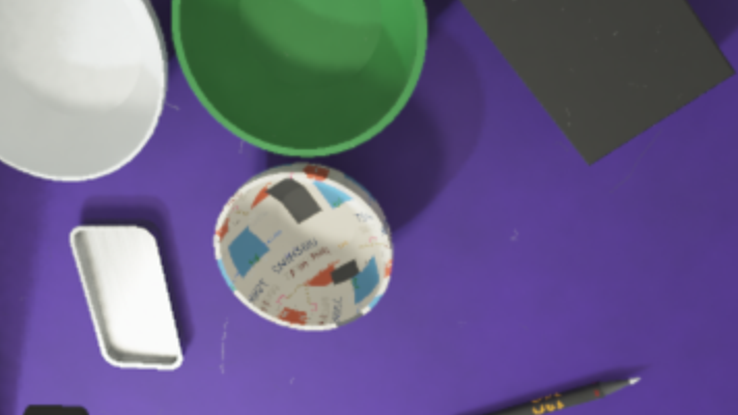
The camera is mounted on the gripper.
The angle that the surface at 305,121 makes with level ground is 53°.
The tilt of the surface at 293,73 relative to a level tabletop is 2°.
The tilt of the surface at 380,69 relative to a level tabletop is 42°.
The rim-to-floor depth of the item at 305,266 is 3.4 cm.
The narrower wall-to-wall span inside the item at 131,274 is 4.6 cm.
